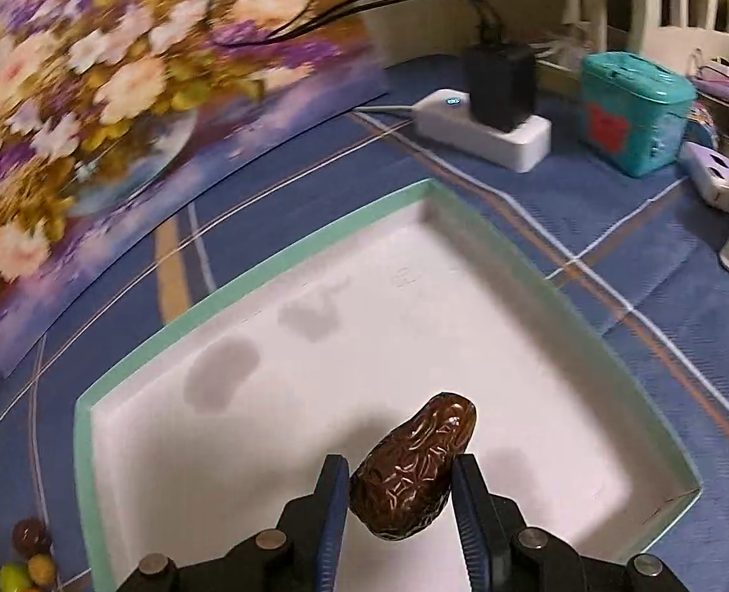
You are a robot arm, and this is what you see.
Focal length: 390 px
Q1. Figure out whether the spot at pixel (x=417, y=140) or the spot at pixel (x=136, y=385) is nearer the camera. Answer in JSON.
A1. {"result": "spot at pixel (x=136, y=385)"}

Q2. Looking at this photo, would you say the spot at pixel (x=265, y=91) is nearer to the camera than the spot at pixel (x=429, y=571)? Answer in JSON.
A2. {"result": false}

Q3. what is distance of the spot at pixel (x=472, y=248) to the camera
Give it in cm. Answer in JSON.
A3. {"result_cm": 22.9}

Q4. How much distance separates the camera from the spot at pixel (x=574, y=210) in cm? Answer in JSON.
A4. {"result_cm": 23.8}

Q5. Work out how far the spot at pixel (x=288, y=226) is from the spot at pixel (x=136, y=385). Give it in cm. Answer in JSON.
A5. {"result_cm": 16.3}

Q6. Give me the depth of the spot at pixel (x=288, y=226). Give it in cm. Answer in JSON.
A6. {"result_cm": 29.8}

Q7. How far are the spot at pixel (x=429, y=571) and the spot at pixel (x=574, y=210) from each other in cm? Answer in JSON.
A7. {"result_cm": 23.7}

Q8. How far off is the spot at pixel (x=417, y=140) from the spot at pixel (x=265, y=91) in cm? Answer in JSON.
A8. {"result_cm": 16.7}

